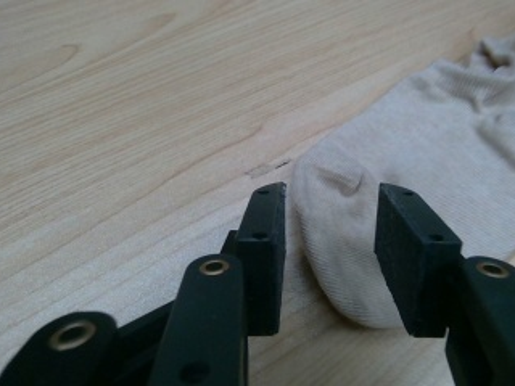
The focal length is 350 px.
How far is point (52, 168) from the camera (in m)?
0.134
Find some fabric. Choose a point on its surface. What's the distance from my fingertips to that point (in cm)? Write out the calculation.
Where the fingertips would meet: at (327, 216), depth ≈ 11.4 cm
Fabric: at (483, 134), depth ≈ 15.2 cm
Ahead = object depth - fingertip depth = 15.2 - 11.4 = 3.8 cm
Right of the fingertips ≈ 7.2 cm
Down from the fingertips ≈ -3.3 cm
Straight-line distance = √(ahead² + right² + down²) = √(3.8² + 7.2² + (-3.3)²) = 8.8 cm
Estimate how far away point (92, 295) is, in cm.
11.0
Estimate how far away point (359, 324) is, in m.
0.108
